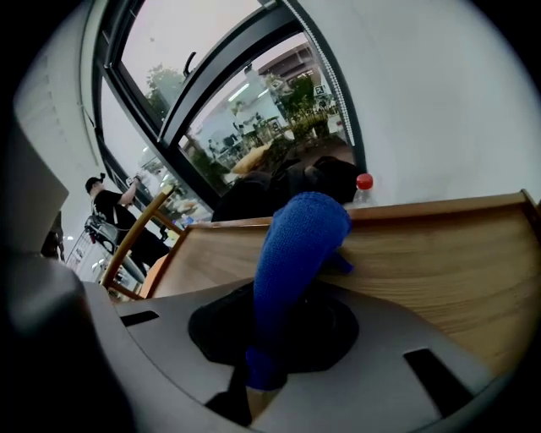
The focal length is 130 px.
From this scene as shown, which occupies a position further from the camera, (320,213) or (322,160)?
(322,160)

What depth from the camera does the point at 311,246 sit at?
0.216 ft

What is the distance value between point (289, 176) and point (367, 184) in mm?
234

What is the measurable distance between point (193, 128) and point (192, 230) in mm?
640

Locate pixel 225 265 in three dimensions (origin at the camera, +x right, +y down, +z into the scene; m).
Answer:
(-0.070, 0.070, 0.161)

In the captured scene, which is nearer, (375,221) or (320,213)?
(320,213)

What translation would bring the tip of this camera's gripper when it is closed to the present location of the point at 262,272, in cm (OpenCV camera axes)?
(-0.1, -1.8, -3.2)

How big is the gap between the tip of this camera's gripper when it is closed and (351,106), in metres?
0.385

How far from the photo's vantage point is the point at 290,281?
70 mm

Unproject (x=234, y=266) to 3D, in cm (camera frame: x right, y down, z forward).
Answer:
(-5.3, 6.6, 15.1)

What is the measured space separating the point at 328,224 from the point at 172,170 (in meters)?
0.912

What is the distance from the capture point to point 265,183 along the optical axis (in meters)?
0.404

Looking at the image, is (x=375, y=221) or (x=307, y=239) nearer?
(x=307, y=239)

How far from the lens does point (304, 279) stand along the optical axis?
7.0 centimetres

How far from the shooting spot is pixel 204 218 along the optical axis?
1.065 metres

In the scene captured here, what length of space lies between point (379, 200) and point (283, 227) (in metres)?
0.218

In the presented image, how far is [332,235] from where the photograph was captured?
65 millimetres

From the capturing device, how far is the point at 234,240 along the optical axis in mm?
186

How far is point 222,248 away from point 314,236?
16.9 cm

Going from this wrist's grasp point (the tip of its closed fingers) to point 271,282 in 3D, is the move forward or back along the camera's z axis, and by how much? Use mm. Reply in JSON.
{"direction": "back", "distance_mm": 35}

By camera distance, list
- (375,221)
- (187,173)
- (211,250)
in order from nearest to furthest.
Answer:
1. (375,221)
2. (211,250)
3. (187,173)

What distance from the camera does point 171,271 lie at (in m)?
0.249

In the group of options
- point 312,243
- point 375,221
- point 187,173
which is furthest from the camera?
point 187,173

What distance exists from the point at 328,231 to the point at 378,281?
0.055 meters

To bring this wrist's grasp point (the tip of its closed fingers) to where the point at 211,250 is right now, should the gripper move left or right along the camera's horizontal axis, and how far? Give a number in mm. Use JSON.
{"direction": "left", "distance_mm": 105}

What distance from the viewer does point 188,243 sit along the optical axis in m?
0.285

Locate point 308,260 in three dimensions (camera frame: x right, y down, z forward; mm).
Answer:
(18, 25, 68)
